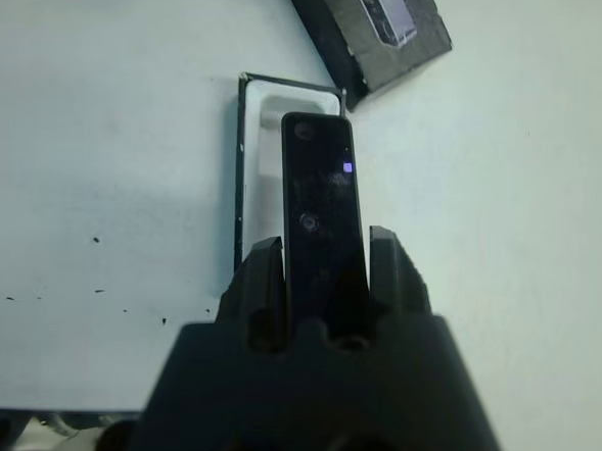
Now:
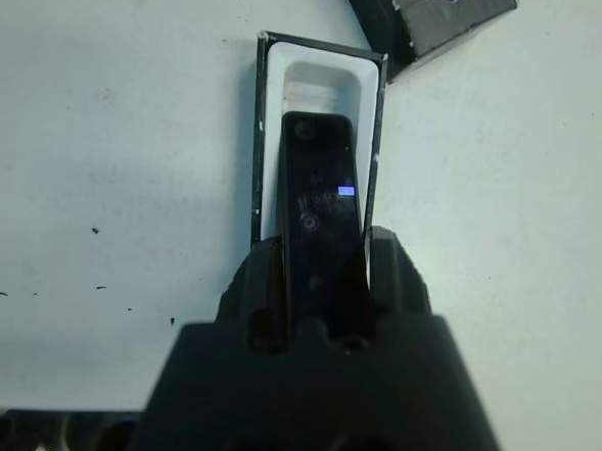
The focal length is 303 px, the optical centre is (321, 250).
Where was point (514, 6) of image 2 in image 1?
[449, 49]
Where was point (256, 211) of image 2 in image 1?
[238, 219]
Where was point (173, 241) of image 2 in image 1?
[165, 248]
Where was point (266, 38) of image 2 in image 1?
[245, 78]
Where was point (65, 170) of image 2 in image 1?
[71, 187]
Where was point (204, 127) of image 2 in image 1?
[194, 149]
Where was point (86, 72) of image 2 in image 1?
[91, 105]
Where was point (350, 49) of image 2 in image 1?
[315, 86]
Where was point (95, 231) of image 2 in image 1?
[96, 240]
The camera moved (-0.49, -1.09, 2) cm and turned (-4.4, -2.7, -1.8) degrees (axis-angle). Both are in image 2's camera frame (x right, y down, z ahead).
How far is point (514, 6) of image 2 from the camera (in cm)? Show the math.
Same point in image 1: (449, 49)
Lens distortion: too large to triangulate
Depth by eye: about 12.1 cm
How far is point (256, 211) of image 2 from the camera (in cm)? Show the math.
Same point in image 1: (238, 219)
Lens distortion: small
With the camera's turn undone = (238, 219) rotated by (4.4, 2.7, 1.8) degrees = (254, 193)
Disparity in y = 193 - 211 = -18 px
Pixels from centre = 193 - 250 = -57 px
Depth = (focal length * move down - pixels from centre * move ahead) / disparity = (303 * (-1.09) - (-57) * 2) / (-18) = (-330.27 - (-114)) / (-18) = -216.27 / (-18) = 12.0 cm
